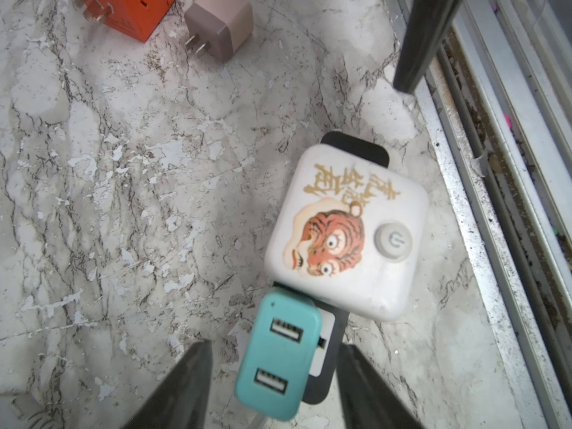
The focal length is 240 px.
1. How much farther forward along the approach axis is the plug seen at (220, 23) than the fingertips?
0.181 m.
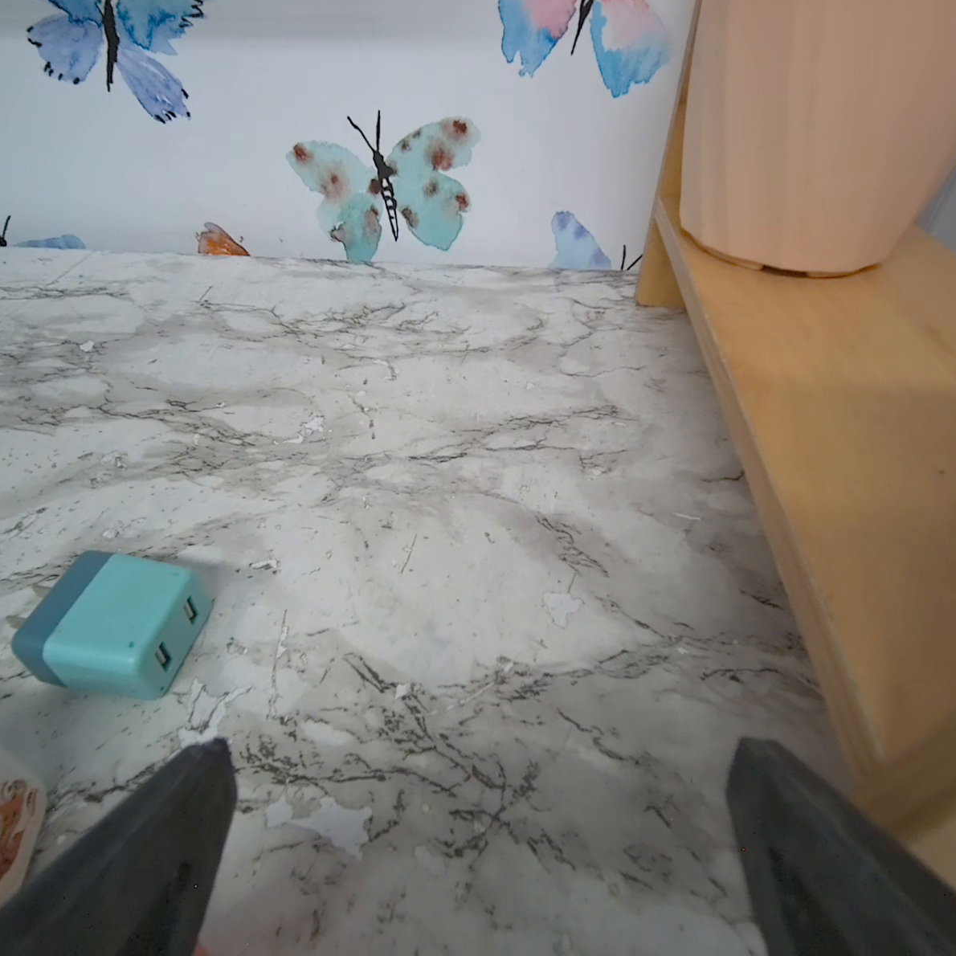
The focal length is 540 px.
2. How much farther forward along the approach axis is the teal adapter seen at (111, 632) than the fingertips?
0.076 m.
